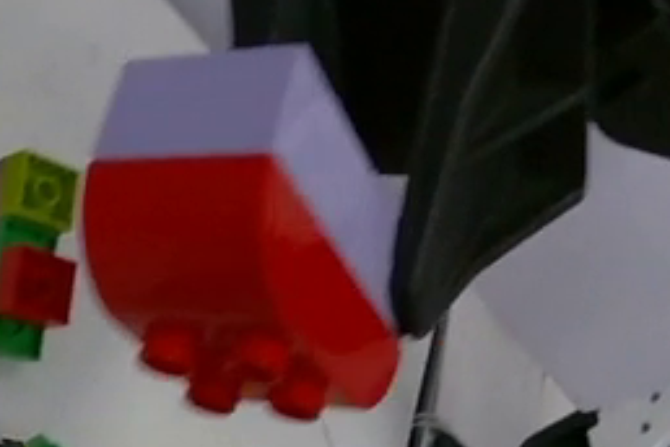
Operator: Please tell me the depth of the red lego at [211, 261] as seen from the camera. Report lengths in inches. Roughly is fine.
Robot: 6 inches.
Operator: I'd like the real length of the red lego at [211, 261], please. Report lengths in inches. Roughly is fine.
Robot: 2 inches.
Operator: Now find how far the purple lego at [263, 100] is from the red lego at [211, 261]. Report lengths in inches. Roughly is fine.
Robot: 1 inch.
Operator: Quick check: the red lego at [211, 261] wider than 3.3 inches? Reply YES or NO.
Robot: NO.
